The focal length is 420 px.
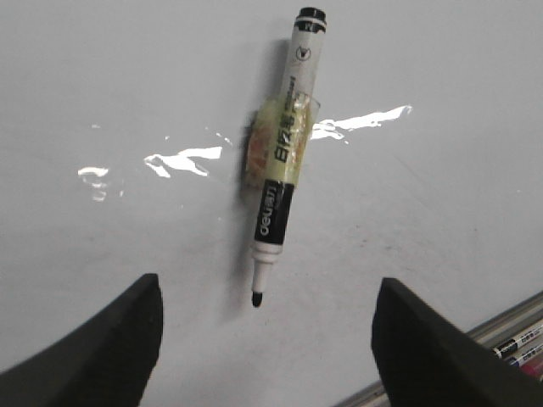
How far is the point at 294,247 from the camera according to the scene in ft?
0.73

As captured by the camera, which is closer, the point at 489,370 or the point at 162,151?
the point at 489,370

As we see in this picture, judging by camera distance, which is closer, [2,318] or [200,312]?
[2,318]

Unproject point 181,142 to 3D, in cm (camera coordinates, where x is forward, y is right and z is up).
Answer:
(19.0, -4.1, 2.0)

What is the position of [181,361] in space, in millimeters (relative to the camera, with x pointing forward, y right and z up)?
(203, -43, -84)

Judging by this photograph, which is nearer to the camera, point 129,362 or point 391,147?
point 129,362

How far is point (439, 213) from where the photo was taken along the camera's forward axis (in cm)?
26.9

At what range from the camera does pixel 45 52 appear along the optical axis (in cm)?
16.3

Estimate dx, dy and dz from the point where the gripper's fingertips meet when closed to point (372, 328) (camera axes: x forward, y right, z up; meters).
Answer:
(0.001, 0.028, -0.006)

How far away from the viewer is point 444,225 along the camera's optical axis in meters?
0.27

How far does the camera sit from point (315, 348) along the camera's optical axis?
241 millimetres

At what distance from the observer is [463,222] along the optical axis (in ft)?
0.92

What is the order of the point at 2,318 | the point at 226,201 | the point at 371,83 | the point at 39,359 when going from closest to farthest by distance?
the point at 39,359 → the point at 2,318 → the point at 226,201 → the point at 371,83

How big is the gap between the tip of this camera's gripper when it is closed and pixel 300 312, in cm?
12.2

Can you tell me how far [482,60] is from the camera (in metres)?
0.27

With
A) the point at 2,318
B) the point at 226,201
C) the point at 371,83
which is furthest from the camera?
the point at 371,83

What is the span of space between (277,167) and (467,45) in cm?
16.1

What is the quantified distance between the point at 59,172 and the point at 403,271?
20.0 centimetres

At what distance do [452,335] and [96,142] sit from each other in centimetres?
14.9

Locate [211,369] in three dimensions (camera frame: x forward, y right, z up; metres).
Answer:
(0.212, -0.030, -0.092)

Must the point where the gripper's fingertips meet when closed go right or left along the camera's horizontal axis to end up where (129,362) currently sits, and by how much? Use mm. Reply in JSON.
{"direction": "left", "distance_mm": 29}

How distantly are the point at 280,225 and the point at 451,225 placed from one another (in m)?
0.14

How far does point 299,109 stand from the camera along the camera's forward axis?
0.19 meters

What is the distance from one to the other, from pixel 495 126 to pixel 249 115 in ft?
0.58

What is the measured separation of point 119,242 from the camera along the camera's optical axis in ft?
0.60

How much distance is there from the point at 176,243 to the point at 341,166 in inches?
3.89

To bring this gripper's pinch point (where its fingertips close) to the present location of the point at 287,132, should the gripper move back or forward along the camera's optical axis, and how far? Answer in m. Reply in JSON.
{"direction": "forward", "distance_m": 0.071}
